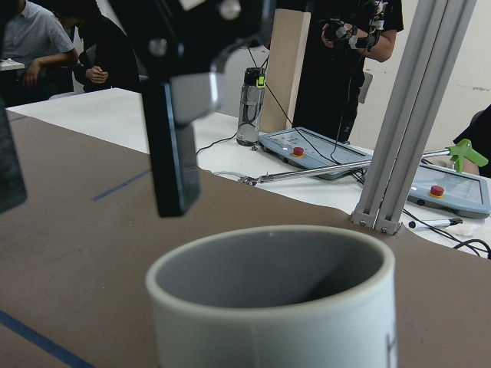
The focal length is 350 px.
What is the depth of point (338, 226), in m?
0.55
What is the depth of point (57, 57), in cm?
212.7
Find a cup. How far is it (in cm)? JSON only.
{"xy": [268, 330], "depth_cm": 7.8}
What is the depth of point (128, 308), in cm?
36.7
